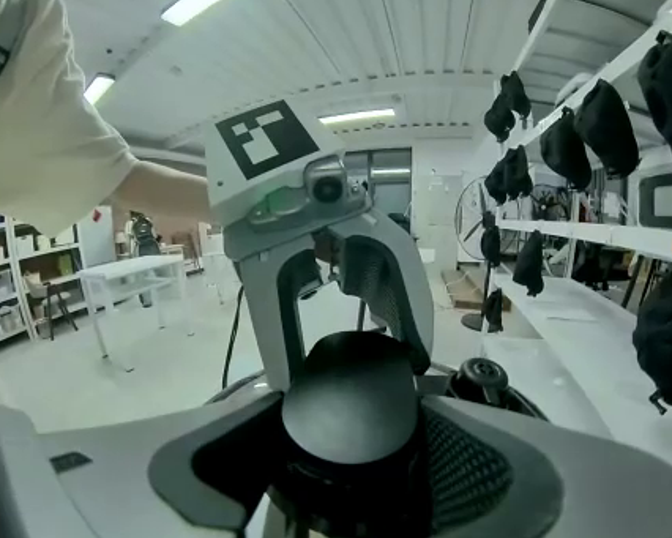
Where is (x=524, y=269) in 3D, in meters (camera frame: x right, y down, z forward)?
(0.775, -0.009, 0.821)

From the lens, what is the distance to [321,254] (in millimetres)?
175

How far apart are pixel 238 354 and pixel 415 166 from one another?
4205 millimetres

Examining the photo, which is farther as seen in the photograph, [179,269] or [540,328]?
[179,269]

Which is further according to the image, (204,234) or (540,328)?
(204,234)

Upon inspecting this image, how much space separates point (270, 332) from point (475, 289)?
10.978ft

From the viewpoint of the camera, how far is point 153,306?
294.8cm

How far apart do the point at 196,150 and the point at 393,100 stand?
4.066 m

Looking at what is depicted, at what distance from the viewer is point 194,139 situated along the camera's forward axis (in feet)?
12.745

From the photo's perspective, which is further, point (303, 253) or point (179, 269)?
point (179, 269)

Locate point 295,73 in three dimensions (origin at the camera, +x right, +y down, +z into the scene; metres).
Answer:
(-0.533, -2.452, 2.544)

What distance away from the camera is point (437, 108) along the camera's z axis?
130.54 inches

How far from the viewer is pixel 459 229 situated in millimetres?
3827

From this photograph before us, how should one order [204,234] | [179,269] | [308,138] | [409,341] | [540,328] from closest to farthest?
1. [409,341]
2. [308,138]
3. [540,328]
4. [179,269]
5. [204,234]

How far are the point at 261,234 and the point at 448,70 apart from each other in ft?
11.453

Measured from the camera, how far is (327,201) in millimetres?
153

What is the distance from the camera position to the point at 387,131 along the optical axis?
4.372 metres

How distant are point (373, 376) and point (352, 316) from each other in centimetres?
259.1

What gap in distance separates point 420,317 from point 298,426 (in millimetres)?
86

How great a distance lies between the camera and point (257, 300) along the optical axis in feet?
0.458

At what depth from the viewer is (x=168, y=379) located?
1.476 meters

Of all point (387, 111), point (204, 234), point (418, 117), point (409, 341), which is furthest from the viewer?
point (204, 234)

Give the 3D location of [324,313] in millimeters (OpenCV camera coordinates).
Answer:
(-143, 519, 2775)
